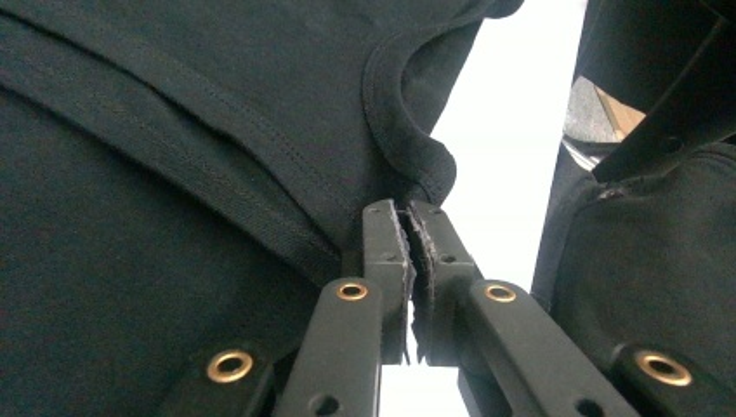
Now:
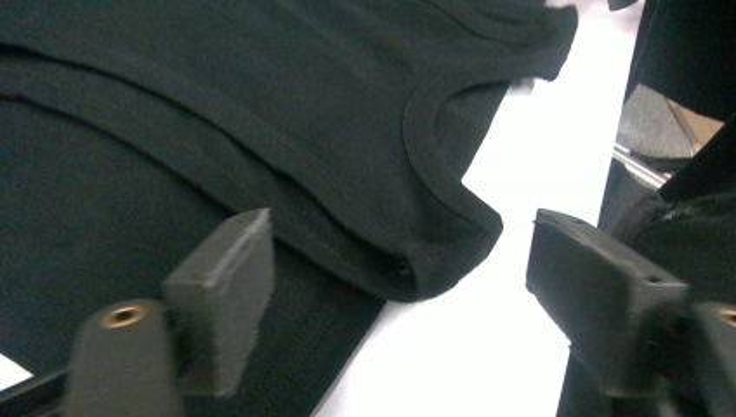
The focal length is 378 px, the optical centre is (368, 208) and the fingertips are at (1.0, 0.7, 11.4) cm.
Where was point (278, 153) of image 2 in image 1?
[219, 113]
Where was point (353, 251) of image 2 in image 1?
[303, 219]
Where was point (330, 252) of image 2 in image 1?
[282, 223]
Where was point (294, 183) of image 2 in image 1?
[237, 146]
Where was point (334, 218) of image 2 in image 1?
[282, 184]
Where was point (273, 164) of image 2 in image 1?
[213, 124]
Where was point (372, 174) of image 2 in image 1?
[328, 137]
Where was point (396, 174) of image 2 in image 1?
[355, 137]
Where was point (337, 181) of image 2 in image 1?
[288, 144]
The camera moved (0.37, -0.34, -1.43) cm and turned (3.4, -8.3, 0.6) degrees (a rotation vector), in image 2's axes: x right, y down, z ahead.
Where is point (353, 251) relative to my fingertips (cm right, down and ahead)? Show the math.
Match in image 1: (303, 219)
Lens distortion: small
With the camera's turn undone = (303, 219) rotated by (-3.4, 8.3, -0.6) degrees = (359, 242)
Shift in y = 242 - 251 = -9 px, too small to triangulate
Depth by eye: about 14.1 cm
Right of the camera = (x - centre x) * depth / focal length = (353 - 368) * 14.1 / 378 = -0.6 cm
Down from the camera = (y - centre y) * depth / focal length = (251 - 208) * 14.1 / 378 = 1.6 cm
From the fingertips = (right, down, depth) - fingertips = (-0.6, 1.6, 14.1) - (1.0, 0.7, 11.4) = (-1.6, 0.9, 2.7) cm
Would closing now pinch that exact spot? no
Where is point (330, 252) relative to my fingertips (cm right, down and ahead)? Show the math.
Match in image 1: (282, 223)
Lens distortion: small
With the camera's turn undone = (282, 223) rotated by (-3.4, 8.3, -0.6) degrees = (338, 246)
Shift in x = 338 - 330 = 8 px, too small to triangulate
Depth by eye: about 14.2 cm
Right of the camera = (x - centre x) * depth / focal length = (330 - 368) * 14.2 / 378 = -1.4 cm
Down from the camera = (y - centre y) * depth / focal length = (252 - 208) * 14.2 / 378 = 1.7 cm
From the fingertips = (right, down, depth) - fingertips = (-1.4, 1.7, 14.2) - (1.0, 0.7, 11.4) = (-2.4, 1.0, 2.8) cm
Would closing now pinch that exact spot? no
